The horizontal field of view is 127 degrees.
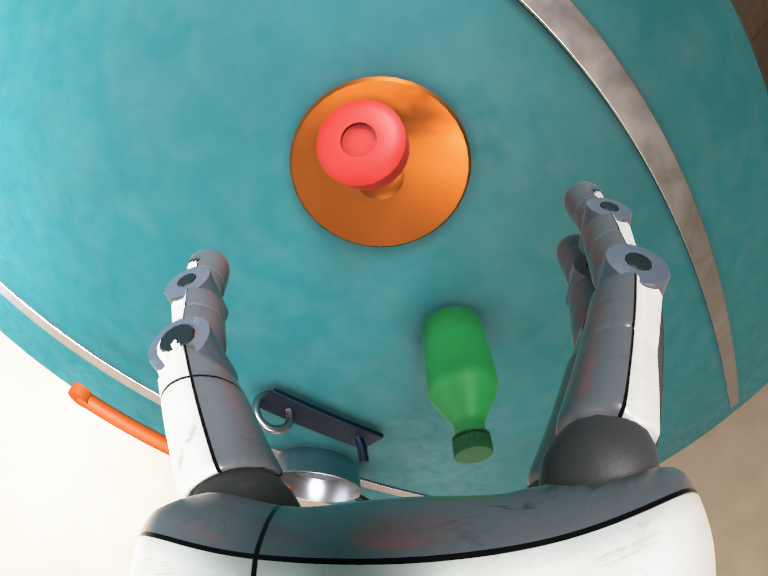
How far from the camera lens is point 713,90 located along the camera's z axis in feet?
0.610

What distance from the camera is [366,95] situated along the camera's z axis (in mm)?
221

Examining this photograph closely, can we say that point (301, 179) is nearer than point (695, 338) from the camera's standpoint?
Yes

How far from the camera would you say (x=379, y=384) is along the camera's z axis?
0.427 metres

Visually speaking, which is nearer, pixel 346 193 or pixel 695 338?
pixel 346 193

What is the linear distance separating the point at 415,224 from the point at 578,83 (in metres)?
0.183

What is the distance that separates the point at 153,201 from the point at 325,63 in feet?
0.674

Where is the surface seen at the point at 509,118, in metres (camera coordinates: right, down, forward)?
(0.097, -0.131, 0.234)

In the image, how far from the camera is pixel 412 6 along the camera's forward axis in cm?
18.6

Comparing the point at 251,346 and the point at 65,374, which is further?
the point at 65,374

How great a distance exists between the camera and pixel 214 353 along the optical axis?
0.082 meters

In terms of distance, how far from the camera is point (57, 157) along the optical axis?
234 millimetres

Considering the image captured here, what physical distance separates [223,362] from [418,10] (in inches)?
9.72

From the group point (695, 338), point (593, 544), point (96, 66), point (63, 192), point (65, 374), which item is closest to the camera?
point (593, 544)

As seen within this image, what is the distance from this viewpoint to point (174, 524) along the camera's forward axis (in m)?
0.031

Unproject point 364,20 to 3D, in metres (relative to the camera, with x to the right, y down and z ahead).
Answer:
(-0.014, -0.188, 0.193)

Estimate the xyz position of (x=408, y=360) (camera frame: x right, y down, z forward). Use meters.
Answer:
(0.029, 0.085, 0.398)

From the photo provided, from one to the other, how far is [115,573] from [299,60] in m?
2.630

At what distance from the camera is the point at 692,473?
134.1 cm

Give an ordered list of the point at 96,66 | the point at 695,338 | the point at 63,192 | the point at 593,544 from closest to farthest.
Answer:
the point at 593,544 → the point at 96,66 → the point at 63,192 → the point at 695,338

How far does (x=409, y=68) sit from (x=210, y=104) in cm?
15.8

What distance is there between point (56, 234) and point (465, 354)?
1.616 feet

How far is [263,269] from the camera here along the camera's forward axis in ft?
1.059
